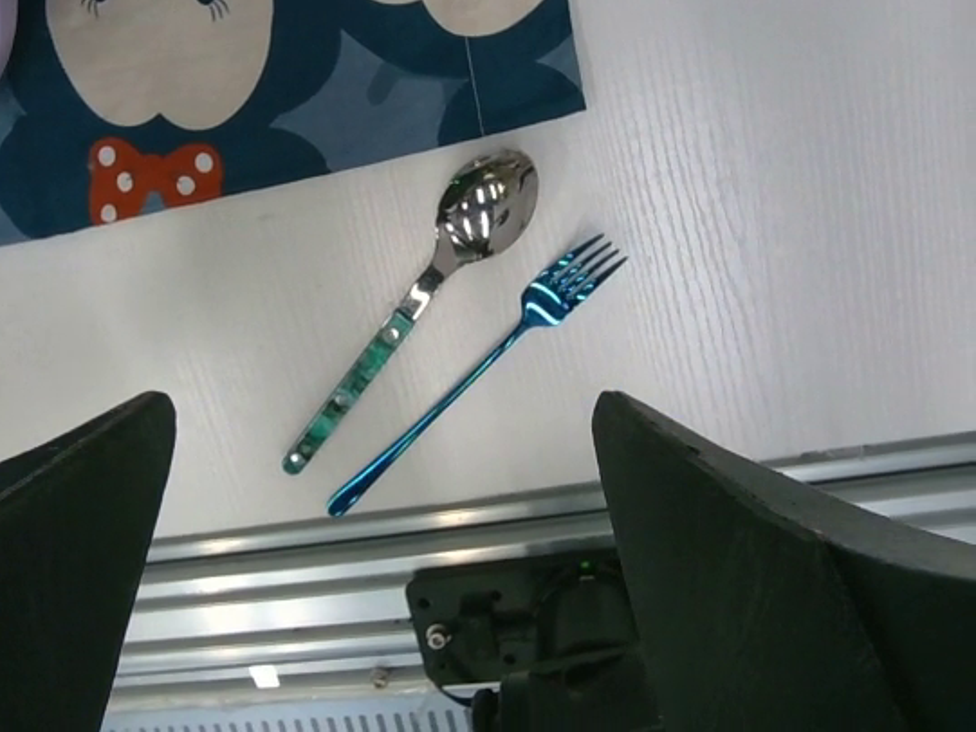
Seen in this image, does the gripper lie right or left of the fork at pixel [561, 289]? left
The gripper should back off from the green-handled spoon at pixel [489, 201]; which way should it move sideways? left
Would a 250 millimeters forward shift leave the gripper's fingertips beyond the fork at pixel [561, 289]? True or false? true
